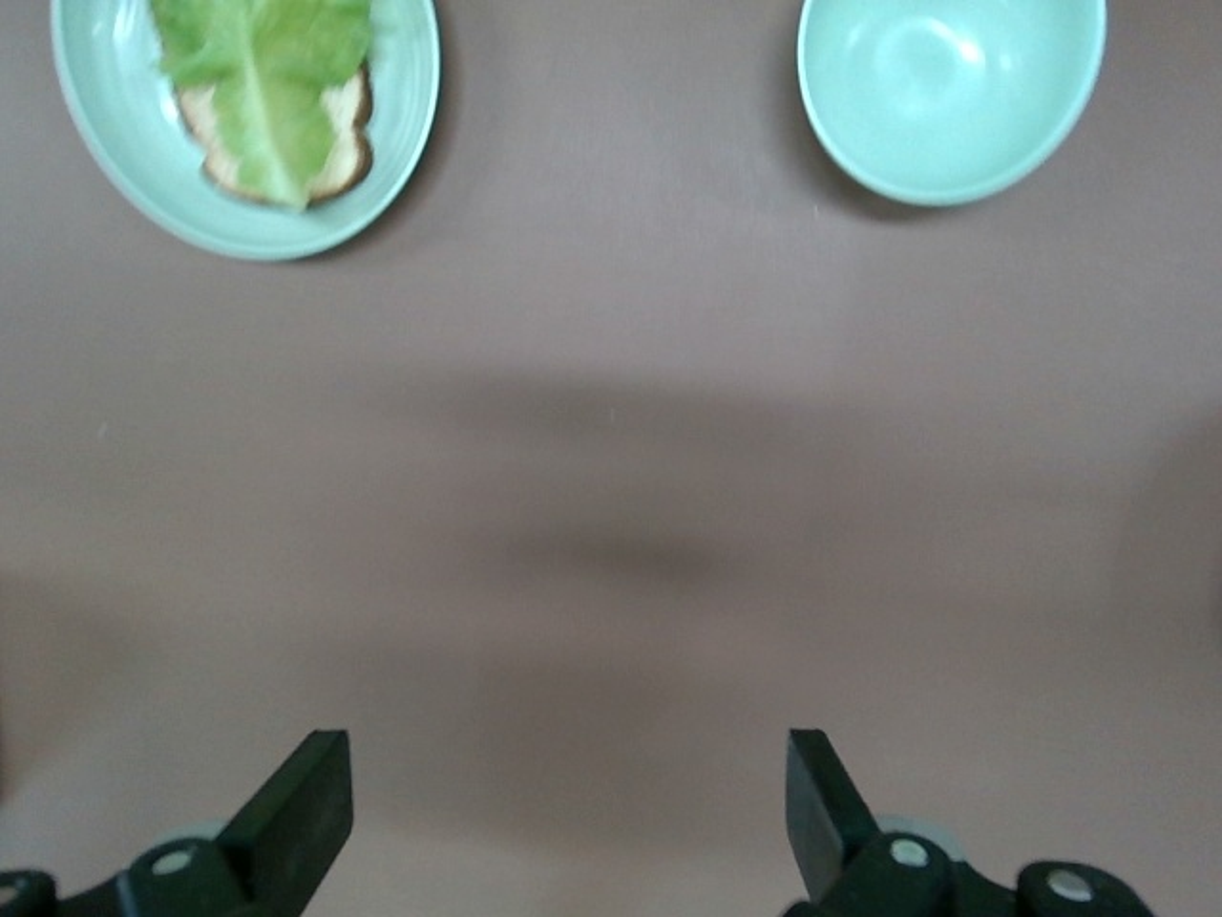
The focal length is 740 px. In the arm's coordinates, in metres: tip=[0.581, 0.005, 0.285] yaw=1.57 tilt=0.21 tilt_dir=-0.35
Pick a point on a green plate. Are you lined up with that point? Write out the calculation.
Green plate: at (117, 94)
Going straight down, the gripper lands at: (632, 438)
Offset right in the picture ≈ -0.273 m
Offset up in the picture ≈ 0.192 m
Picture right, in the arm's axes = (cos(yaw), sin(yaw)) = (cos(1.57), sin(1.57)) = (0.001, 1.000)
Picture up, in the arm's axes = (-sin(yaw), cos(yaw)) = (-1.000, 0.001)
Move = offset right × picture right + offset up × picture up = -0.273 × (0.001, 1.000) + 0.192 × (-1.000, 0.001) = (-0.192, -0.273) m
Goal = tip + move = (0.581, 0.005) + (-0.192, -0.273) = (0.389, -0.268) m
Distance to move = √((-0.192)² + (-0.273)²) = 0.334 m
Lined up (within 0.02 m)? 0.334 ≥ 0.02, so no
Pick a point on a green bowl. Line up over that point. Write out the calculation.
Green bowl: at (940, 100)
Going straight down, the gripper lands at: (632, 438)
Offset right in the picture ≈ 0.158 m
Offset up in the picture ≈ 0.177 m
Picture right, in the arm's axes = (cos(yaw), sin(yaw)) = (cos(1.57), sin(1.57)) = (0.001, 1.000)
Picture up, in the arm's axes = (-sin(yaw), cos(yaw)) = (-1.000, 0.001)
Move = offset right × picture right + offset up × picture up = 0.158 × (0.001, 1.000) + 0.177 × (-1.000, 0.001) = (-0.177, 0.158) m
Goal = tip + move = (0.581, 0.005) + (-0.177, 0.158) = (0.404, 0.163) m
Distance to move = √((-0.177)² + 0.158²) = 0.237 m
Lined up already (within 0.02 m)? 0.237 ≥ 0.02, so no
